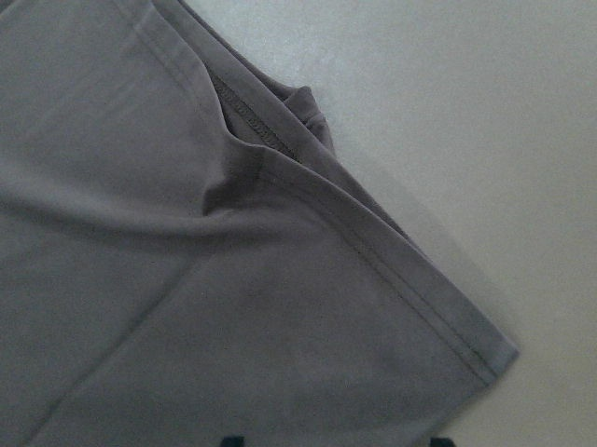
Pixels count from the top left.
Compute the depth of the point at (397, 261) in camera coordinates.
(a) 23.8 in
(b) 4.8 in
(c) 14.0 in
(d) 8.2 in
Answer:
(d) 8.2 in
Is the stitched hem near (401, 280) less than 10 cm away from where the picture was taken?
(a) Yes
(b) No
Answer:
(b) No
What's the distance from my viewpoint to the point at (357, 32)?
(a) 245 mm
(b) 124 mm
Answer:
(a) 245 mm
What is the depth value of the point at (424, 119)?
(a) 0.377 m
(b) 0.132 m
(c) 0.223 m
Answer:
(c) 0.223 m
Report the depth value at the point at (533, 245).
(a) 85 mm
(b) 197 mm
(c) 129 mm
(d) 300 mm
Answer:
(b) 197 mm
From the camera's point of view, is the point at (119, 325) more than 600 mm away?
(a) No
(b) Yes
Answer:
(a) No
